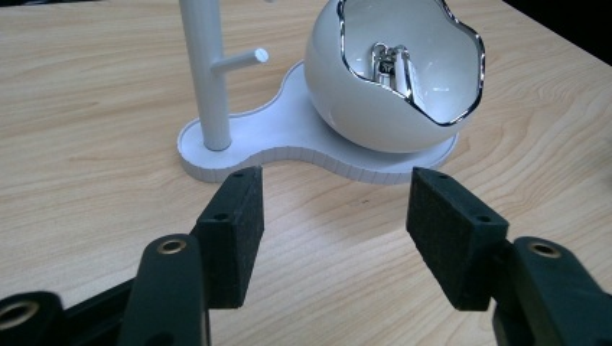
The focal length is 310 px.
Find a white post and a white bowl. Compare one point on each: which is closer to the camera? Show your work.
White post: at (201, 13), depth ~ 15.8 cm
White bowl: at (394, 120), depth ~ 19.2 cm
Depths: 15.8 < 19.2
Closer: white post
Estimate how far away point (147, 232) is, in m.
0.201
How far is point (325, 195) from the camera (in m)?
0.239
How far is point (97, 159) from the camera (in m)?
0.229
